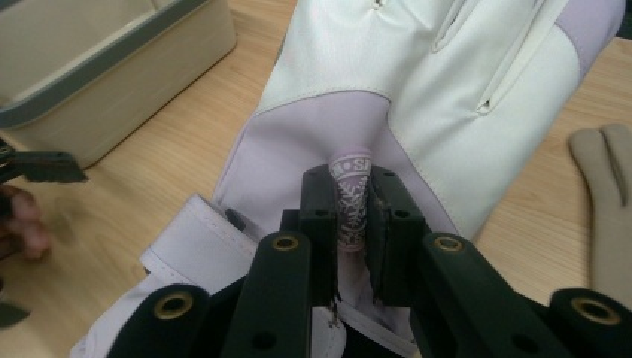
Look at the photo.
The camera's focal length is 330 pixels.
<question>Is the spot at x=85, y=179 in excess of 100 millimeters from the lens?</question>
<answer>yes</answer>
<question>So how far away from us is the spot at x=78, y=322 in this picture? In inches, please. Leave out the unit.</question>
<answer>9.4</answer>
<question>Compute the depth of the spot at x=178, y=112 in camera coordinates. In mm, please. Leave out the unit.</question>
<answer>350</answer>
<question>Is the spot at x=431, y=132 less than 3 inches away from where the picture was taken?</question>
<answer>no</answer>
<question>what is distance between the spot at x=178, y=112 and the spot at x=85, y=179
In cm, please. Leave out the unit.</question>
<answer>13.7</answer>
